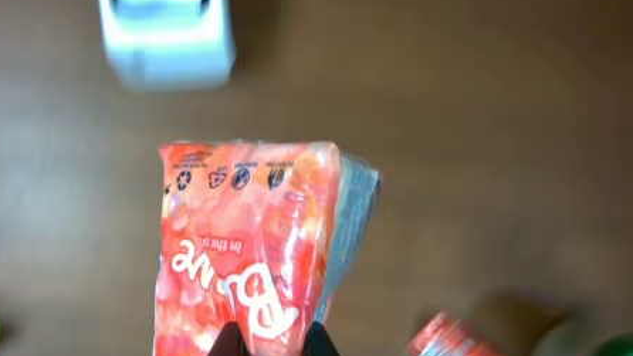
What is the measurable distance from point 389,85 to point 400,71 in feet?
0.053

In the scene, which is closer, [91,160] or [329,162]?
[329,162]

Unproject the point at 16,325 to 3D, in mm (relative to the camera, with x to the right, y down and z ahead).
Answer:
(-238, 117, 344)

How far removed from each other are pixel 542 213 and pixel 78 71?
40.6 cm

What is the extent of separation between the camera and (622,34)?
0.418m

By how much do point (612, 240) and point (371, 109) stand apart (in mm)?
219

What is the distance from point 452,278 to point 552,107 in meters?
0.169

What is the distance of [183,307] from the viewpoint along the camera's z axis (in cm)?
10.4

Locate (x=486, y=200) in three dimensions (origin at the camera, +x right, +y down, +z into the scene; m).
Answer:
(0.137, 0.018, 0.387)

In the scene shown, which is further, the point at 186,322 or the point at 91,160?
the point at 91,160

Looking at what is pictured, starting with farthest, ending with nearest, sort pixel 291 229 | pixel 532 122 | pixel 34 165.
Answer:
pixel 532 122 > pixel 34 165 > pixel 291 229

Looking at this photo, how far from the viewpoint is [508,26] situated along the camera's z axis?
412 millimetres

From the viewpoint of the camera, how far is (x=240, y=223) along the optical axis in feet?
0.321

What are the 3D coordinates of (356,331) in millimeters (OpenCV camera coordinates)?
(31, 119, 363)

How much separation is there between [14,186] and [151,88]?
13.9 centimetres

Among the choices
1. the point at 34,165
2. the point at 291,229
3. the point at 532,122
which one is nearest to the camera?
the point at 291,229

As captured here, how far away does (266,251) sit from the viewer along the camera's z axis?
0.305 feet

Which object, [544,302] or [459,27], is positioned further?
[459,27]

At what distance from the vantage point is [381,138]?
15.31 inches

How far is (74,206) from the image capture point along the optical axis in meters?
0.362

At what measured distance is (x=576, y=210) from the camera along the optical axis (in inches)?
15.37

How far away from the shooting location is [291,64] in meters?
0.394

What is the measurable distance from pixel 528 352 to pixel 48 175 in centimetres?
41.0
